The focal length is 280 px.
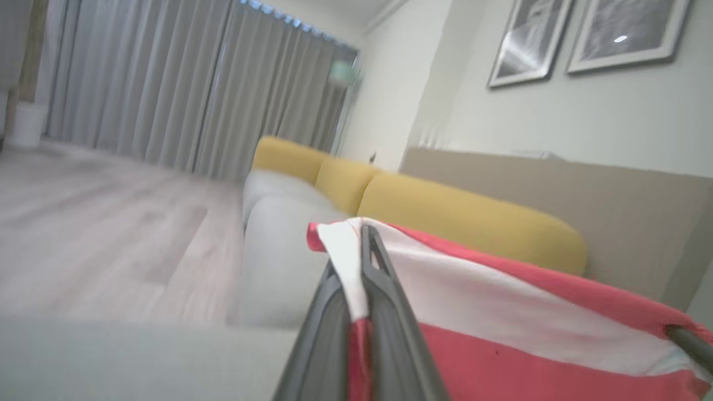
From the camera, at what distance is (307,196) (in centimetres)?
180.5

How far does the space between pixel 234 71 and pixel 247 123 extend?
57.7cm

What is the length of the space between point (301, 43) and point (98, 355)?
3.74m

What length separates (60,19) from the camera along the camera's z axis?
2.55 meters

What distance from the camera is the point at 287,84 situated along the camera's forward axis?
343.2 cm

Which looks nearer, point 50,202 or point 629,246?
point 629,246

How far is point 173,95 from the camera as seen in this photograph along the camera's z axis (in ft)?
10.02

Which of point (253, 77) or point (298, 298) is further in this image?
point (253, 77)

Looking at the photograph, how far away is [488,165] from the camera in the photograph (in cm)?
129.8

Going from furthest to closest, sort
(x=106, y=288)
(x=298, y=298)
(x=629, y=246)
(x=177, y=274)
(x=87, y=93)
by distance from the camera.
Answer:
1. (x=87, y=93)
2. (x=177, y=274)
3. (x=106, y=288)
4. (x=629, y=246)
5. (x=298, y=298)

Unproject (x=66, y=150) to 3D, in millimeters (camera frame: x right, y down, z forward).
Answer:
(-2687, -468, 2484)

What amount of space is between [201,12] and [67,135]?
1906 mm

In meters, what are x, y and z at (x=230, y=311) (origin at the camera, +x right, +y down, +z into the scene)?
(-0.469, 0.413, 1.013)

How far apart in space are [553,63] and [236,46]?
3.12 metres

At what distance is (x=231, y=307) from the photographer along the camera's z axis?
1.03 metres

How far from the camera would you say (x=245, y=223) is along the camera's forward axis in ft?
5.50

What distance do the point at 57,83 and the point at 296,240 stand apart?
3549 mm

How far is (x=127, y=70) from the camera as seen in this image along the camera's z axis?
9.410 ft

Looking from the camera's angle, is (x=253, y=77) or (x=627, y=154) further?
(x=253, y=77)

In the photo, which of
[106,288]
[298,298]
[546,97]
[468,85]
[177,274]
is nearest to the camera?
[298,298]

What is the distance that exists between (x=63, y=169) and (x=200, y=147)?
1386 millimetres

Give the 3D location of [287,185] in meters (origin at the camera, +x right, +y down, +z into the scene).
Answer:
(-0.492, -0.107, 2.012)

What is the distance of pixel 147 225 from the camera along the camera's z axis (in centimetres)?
150.4
